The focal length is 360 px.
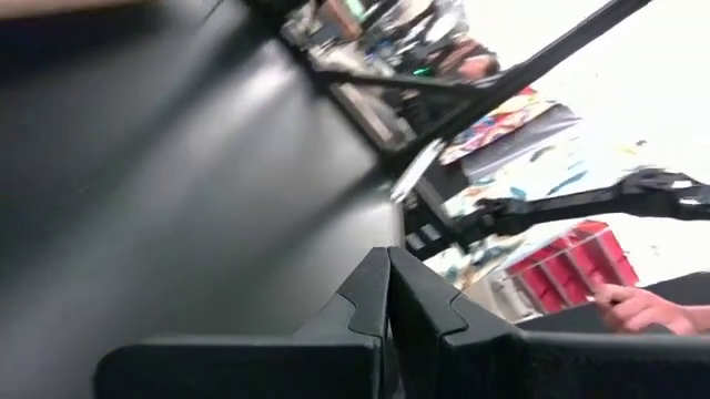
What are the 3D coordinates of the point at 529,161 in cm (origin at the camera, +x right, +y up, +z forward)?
(151.5, 36.9, 314.5)

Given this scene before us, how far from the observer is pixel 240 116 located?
0.37 metres

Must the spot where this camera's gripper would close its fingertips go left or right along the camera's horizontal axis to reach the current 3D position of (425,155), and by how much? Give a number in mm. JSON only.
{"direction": "right", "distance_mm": 120}

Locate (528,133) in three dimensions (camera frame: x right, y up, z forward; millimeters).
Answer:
(1630, 664, 3406)

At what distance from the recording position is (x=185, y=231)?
0.24m

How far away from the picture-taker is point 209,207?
0.27 meters

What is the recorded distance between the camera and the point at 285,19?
617mm

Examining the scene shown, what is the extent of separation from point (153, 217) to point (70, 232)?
1.86 inches

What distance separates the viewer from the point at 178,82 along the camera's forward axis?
0.32 metres

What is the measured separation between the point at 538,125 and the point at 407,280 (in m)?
3.78

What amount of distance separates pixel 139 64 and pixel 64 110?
3.71 inches

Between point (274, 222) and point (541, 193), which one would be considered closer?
point (274, 222)

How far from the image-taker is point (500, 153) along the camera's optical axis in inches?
137.71

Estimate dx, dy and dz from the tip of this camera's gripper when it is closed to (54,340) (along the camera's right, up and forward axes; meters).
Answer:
(-0.140, -0.040, 0.043)

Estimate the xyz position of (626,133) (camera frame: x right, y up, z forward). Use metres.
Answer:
(2.045, 0.530, 2.705)

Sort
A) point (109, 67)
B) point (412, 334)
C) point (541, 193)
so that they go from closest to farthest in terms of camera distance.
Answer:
point (412, 334) < point (109, 67) < point (541, 193)

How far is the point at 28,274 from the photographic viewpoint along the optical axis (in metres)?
0.16

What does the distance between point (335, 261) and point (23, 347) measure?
0.25 meters

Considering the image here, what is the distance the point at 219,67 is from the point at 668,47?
362.4 cm

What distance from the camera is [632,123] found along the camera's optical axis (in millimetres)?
2714

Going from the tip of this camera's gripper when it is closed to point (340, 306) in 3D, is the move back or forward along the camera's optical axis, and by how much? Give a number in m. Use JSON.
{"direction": "back", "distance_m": 0.041}

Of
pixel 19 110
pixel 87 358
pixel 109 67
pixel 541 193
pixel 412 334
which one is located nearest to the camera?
pixel 412 334

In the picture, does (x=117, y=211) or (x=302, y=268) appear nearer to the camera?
(x=117, y=211)

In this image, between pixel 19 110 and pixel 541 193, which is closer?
pixel 19 110

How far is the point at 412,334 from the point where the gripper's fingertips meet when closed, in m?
0.03

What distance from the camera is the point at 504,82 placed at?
2.078ft

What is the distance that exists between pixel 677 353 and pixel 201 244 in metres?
0.25
